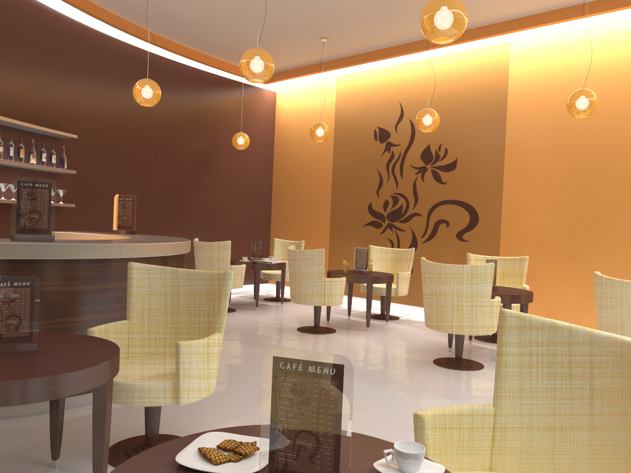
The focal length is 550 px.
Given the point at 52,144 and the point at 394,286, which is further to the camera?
the point at 394,286

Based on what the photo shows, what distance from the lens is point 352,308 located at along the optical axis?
27.9 ft

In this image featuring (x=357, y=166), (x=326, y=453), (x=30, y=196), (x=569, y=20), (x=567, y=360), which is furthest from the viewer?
(x=357, y=166)

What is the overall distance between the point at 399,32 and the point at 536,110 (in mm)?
2134

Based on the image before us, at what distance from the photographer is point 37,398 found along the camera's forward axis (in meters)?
2.03

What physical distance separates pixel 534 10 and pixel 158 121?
5.52 meters

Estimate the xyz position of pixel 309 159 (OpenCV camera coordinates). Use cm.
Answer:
(-11, -140, 992)

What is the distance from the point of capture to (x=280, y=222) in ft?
34.2

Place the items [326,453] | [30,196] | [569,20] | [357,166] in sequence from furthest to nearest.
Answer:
[357,166]
[569,20]
[30,196]
[326,453]

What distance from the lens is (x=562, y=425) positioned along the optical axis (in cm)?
182

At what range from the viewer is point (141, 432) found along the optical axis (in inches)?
129

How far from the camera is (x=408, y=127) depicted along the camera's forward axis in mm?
8495

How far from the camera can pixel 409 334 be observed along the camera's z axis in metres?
6.64

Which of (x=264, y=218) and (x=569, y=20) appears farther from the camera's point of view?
(x=264, y=218)

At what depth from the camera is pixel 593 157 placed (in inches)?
263

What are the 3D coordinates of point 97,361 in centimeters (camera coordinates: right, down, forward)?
(-91, 52, 229)

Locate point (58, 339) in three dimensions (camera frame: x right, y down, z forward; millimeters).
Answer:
(-1250, 500, 2661)

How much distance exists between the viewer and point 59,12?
6.82 m

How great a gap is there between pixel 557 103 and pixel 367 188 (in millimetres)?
3164

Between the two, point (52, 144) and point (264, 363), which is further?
point (52, 144)

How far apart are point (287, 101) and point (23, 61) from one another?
4.94 meters

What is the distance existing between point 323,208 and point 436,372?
511 cm

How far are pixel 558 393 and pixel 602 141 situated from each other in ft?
18.7
